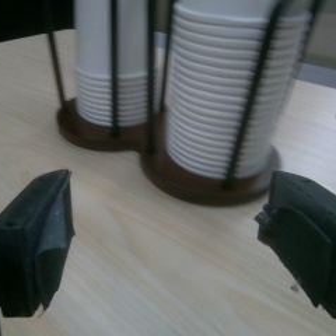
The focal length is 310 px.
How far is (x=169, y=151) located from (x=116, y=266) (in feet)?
0.31

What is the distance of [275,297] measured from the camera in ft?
0.51

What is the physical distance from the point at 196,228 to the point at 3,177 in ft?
0.47

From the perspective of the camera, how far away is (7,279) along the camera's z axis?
65 mm

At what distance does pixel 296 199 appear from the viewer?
3.47 inches

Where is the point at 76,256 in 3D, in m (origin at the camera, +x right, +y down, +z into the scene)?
(-0.051, 0.049, 0.164)

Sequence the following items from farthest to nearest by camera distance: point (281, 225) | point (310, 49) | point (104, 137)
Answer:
1. point (310, 49)
2. point (104, 137)
3. point (281, 225)

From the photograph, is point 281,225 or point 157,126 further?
point 157,126

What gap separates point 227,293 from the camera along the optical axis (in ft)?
0.51

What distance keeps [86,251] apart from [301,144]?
0.686 feet

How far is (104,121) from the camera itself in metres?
0.25

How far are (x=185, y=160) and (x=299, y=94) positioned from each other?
0.23 metres

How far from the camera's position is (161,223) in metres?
0.19

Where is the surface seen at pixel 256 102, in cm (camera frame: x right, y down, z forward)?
(5.1, -3.8, 18.1)

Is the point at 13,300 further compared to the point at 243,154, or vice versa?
the point at 243,154

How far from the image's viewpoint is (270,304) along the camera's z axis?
0.502 feet

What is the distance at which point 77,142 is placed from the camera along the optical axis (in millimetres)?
249

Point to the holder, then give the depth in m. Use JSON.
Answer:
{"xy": [188, 184], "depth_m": 0.205}
